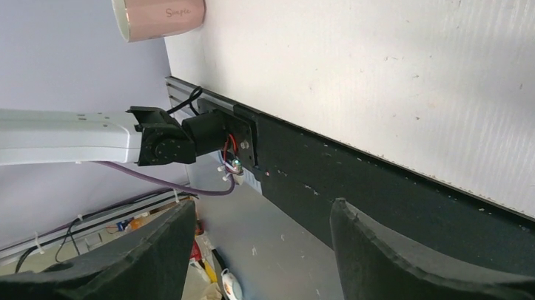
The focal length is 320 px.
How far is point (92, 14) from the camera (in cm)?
63.3
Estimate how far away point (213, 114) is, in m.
0.51
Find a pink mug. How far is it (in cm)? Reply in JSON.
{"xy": [160, 12], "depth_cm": 41.2}
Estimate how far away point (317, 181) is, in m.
0.35
